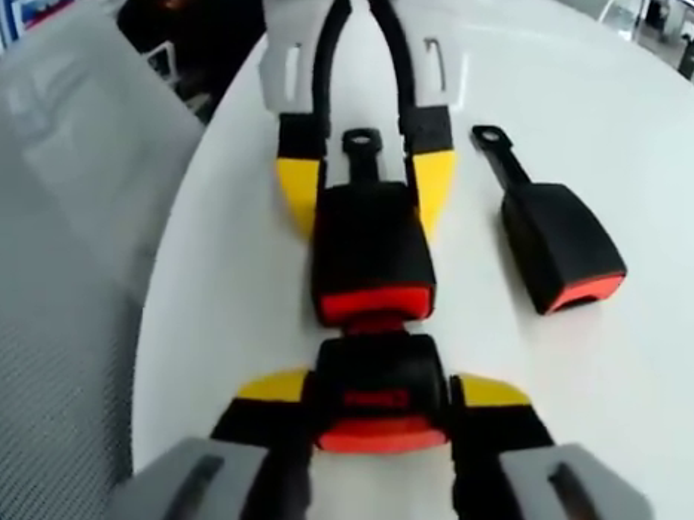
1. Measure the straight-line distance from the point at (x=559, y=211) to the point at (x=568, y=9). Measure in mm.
Straight line: 1427 mm.
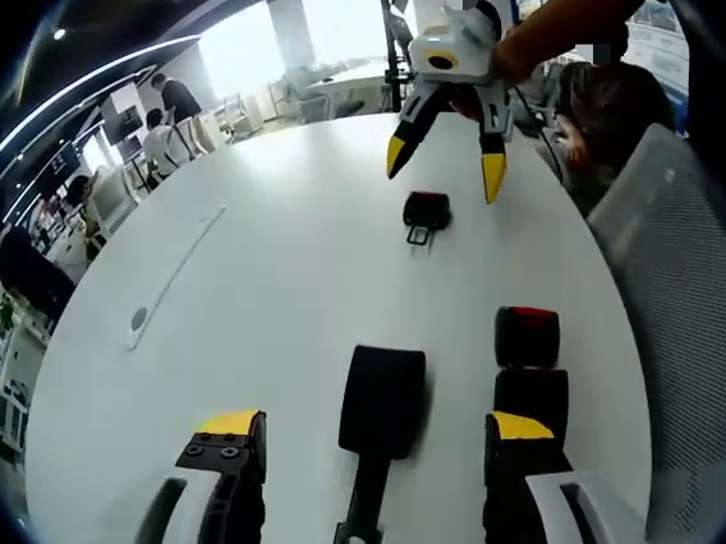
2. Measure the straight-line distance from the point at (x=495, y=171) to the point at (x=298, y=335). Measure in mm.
Straight line: 235 mm.
